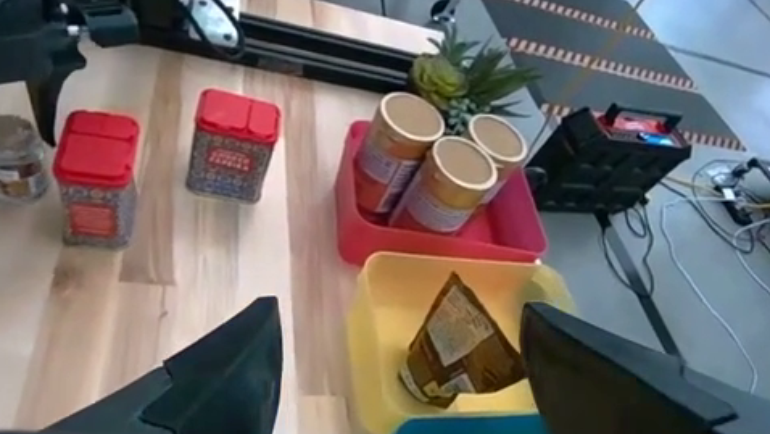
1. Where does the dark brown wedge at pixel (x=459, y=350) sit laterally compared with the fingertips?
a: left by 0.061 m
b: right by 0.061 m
b
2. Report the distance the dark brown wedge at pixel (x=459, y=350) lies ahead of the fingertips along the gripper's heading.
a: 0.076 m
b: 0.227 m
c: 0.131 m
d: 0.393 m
b
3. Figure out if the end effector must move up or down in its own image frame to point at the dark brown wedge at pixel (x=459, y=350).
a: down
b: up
a
